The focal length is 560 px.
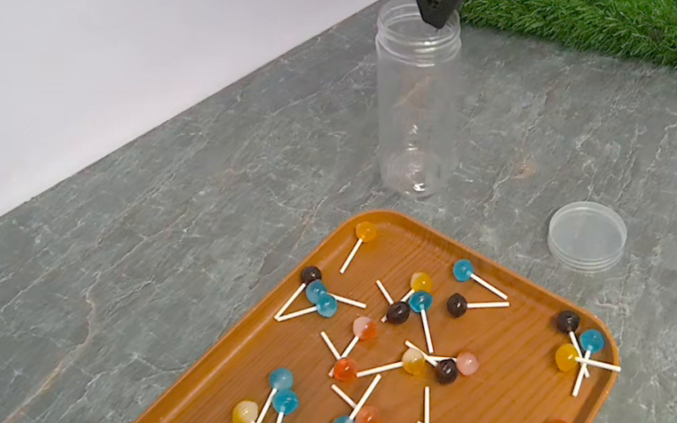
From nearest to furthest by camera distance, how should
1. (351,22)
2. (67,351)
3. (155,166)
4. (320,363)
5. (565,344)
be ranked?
(565,344), (320,363), (67,351), (155,166), (351,22)

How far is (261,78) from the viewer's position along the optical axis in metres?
0.61

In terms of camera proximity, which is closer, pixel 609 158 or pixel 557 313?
pixel 557 313

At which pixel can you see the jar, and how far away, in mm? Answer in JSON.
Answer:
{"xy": [418, 108], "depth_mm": 394}

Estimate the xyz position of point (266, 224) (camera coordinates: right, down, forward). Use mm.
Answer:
(-52, 12, 465)

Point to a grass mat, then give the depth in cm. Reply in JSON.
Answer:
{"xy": [661, 1], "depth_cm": 50.4}

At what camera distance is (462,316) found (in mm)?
363

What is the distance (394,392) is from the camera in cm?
33.6

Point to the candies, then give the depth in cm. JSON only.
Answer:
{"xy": [367, 420], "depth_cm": 32.0}

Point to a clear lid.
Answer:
(588, 235)

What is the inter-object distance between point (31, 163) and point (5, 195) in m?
0.03

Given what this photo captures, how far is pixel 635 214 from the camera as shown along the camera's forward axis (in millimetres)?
393

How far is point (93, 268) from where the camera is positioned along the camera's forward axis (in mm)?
470

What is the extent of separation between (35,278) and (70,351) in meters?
0.08

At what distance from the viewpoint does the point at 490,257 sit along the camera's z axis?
1.297ft

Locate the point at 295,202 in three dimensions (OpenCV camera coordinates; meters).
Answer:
(-0.030, -0.005, 0.477)

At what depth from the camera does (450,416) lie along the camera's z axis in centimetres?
31.7

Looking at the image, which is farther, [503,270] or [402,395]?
[503,270]

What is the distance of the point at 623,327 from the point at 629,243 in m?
0.07

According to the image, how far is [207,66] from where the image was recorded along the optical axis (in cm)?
61.8

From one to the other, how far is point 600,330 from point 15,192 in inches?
19.78
